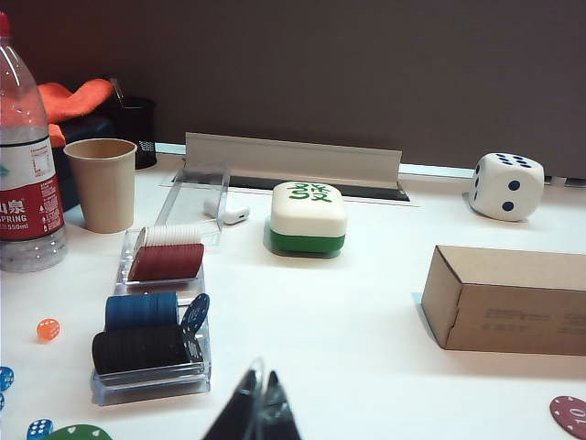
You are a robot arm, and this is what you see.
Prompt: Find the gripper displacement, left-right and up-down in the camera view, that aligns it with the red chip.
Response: 206mm to the right / 192mm down

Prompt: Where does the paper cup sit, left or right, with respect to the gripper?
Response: Left

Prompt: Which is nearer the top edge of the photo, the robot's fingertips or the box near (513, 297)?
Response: The box near (513, 297)

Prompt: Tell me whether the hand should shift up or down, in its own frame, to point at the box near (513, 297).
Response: Down

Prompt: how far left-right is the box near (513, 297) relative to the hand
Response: 179mm to the right

